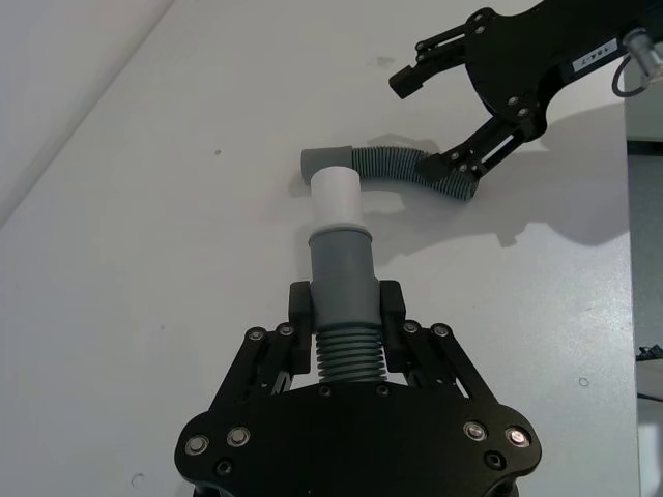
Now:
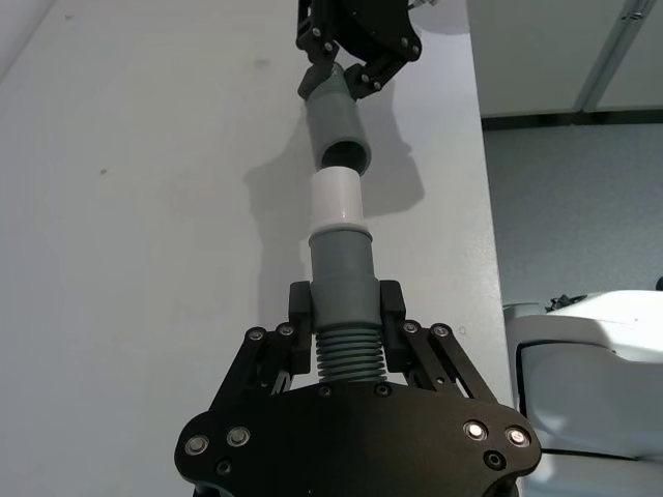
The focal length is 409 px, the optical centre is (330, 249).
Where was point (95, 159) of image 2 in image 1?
[207, 139]
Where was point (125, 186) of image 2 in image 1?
[233, 169]
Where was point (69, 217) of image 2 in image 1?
[178, 193]
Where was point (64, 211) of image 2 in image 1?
[174, 186]
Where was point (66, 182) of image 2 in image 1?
[179, 158]
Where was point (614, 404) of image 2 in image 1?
out of view
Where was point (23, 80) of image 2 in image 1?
[151, 56]
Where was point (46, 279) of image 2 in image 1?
[151, 248]
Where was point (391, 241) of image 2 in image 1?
[501, 265]
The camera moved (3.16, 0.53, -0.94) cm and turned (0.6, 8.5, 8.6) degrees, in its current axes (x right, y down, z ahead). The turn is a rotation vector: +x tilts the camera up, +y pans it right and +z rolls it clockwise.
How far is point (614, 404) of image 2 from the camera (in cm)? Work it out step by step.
Match in image 1: out of view, so can't triangulate
Depth ~ 60.0 cm
